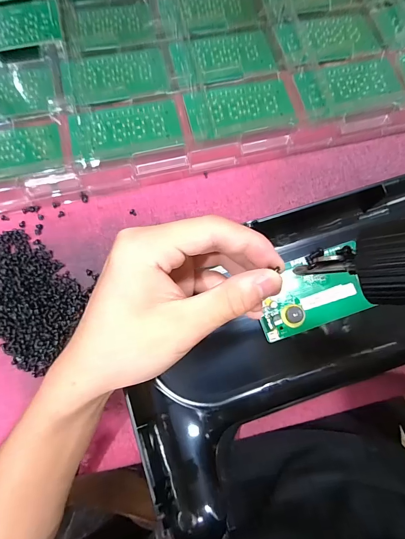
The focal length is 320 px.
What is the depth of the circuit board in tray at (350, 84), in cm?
32.8
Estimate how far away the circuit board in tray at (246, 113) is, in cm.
32.1
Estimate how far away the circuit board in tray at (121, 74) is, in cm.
33.0
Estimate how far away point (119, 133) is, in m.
0.308
